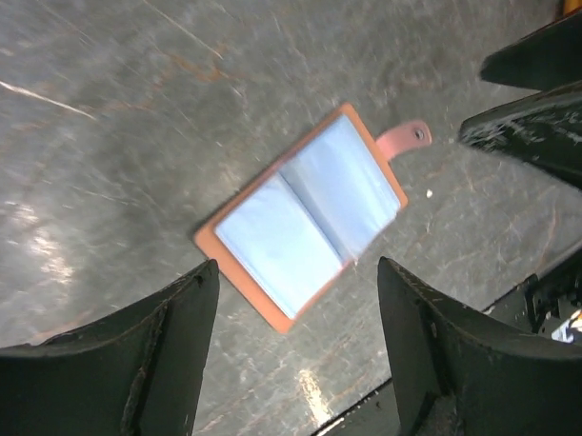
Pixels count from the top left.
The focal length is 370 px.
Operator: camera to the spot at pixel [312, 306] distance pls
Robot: 302 millimetres
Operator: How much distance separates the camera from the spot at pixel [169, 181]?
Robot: 245 millimetres
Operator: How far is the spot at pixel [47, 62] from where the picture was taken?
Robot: 210 millimetres
